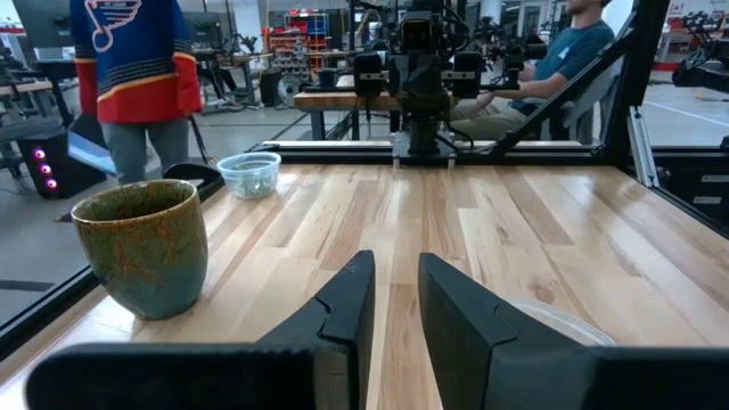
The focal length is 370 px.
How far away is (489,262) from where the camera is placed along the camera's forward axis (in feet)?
1.386

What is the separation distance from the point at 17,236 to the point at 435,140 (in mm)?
2917

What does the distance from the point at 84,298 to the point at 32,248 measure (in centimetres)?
252.0

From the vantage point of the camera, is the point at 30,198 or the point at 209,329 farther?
the point at 30,198

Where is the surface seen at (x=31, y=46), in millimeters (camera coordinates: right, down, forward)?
(-2805, -1350, 3053)

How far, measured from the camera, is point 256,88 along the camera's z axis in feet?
16.158

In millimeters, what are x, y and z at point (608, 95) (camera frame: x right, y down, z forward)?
(443, -207, 670)

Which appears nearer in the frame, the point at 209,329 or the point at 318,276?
the point at 209,329

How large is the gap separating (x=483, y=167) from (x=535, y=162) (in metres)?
0.101

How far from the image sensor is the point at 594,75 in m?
0.630

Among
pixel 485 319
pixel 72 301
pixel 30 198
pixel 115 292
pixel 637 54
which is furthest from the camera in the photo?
pixel 30 198

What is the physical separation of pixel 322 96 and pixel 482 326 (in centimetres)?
158.2

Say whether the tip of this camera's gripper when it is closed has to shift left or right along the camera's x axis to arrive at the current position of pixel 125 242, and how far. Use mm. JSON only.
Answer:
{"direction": "left", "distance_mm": 202}

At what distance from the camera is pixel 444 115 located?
2.312 ft

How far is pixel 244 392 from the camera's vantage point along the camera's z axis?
3.6cm

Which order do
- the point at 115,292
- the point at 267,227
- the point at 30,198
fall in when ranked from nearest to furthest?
the point at 115,292, the point at 267,227, the point at 30,198

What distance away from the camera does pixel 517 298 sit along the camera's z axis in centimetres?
36.4

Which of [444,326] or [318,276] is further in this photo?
[318,276]

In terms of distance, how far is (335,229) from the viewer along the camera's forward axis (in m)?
0.505

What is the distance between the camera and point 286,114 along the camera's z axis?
4.612 m

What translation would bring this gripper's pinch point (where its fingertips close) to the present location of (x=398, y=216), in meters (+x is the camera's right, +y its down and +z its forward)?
(0.034, -0.006, 0.426)

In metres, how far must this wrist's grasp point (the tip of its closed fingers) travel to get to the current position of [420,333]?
0.240

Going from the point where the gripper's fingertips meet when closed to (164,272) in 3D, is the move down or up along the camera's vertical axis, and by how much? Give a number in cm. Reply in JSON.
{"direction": "down", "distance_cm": 3.7}

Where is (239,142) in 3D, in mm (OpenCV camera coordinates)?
(-1221, -621, 3527)

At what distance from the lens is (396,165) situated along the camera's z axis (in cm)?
72.8

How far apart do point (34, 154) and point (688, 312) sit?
3614mm

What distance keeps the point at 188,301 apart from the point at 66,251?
243.7 cm
